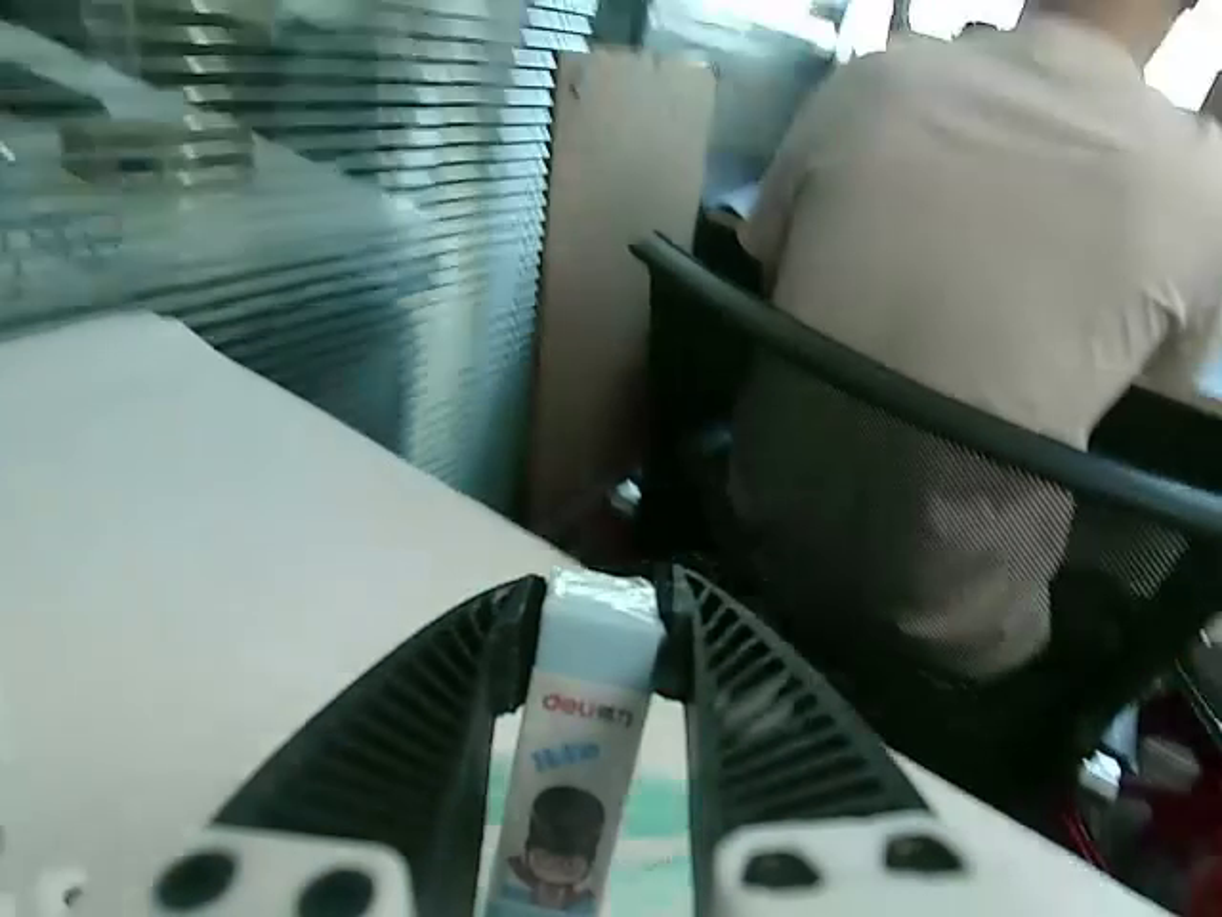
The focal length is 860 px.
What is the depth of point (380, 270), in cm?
103.2
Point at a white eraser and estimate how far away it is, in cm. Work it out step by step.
Location: (577, 747)
Edges: (518, 739), (634, 762)
Apparent size = √((634 - 518)² + (762 - 739)²) = 118 px
True size ≈ 1.8 cm
Depth = focal length · true size / apparent size = 860 · 1.8 / 118 = 13.1 cm
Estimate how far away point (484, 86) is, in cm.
104.2
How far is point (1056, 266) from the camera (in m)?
0.707
